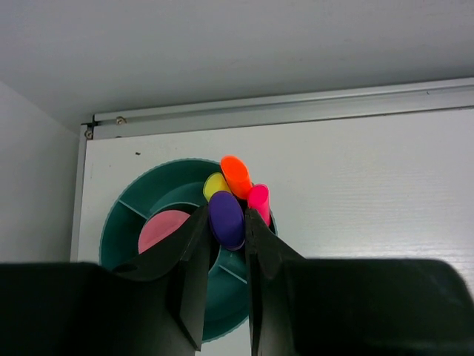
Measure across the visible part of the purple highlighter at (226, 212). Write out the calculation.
True span ≈ 2.8 cm
Edges: (226, 191), (226, 248)
Span in the image = 248 - 191 = 57 px
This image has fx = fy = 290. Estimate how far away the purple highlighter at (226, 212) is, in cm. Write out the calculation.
Depth = focal length · true span / span in the image = 290 · 2.8 / 57 = 14.2 cm
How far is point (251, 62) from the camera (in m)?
0.36
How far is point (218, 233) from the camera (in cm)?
14.2
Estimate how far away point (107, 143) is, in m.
0.37
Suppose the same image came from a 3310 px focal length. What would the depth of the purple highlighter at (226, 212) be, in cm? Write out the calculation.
Depth = focal length · true span / span in the image = 3310 · 2.8 / 57 = 162.6 cm
